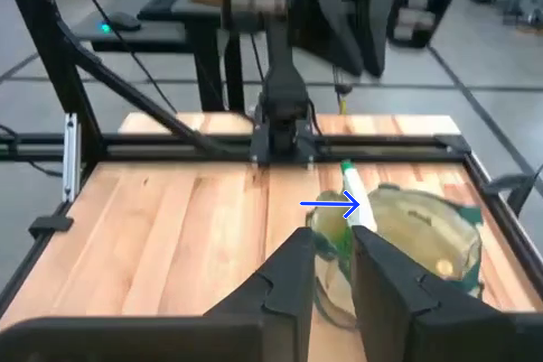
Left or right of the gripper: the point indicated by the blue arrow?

right

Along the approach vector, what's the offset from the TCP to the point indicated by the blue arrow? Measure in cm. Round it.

28

